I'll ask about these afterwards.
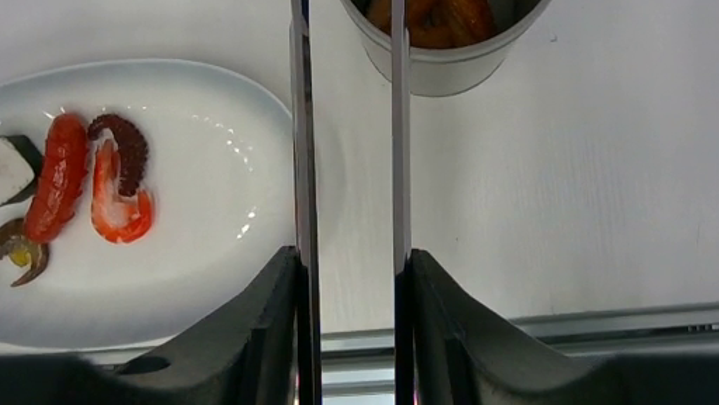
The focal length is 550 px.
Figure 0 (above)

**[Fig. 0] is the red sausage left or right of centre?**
left

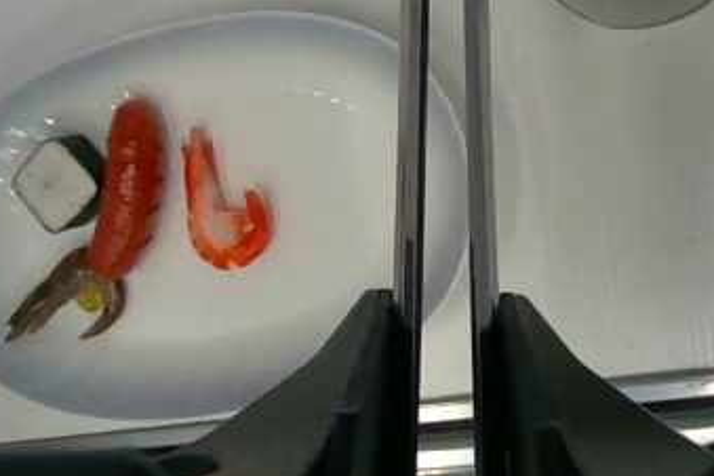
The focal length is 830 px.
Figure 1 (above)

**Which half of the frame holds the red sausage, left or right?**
left

